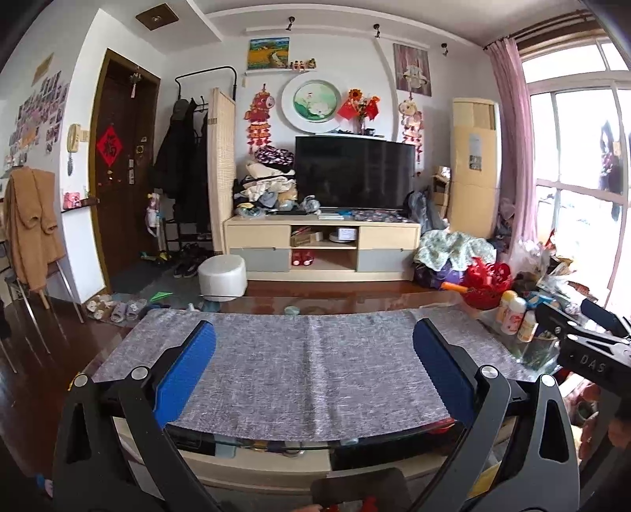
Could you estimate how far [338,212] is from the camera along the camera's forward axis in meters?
1.948

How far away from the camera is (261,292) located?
167.5 cm

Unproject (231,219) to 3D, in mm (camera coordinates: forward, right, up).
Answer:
(1770, -650, 257)

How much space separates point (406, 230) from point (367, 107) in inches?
44.89

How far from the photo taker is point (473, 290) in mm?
648

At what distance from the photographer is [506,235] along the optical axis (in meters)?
1.621

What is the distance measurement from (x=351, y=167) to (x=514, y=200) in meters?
1.555

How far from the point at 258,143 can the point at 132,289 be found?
5.502ft

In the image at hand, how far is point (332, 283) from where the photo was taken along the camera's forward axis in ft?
5.965

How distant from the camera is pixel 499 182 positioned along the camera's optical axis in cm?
158.8

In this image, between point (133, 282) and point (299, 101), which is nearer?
point (133, 282)

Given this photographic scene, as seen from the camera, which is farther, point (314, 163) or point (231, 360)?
point (314, 163)

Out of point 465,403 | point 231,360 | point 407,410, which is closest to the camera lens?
point 465,403

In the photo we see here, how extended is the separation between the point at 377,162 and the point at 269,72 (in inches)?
53.13

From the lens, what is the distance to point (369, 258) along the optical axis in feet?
5.863

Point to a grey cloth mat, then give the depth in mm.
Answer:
(311,366), 474 mm

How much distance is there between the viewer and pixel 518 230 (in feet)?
4.739

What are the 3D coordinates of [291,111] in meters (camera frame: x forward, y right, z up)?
(1.931, -0.231, 1.290)
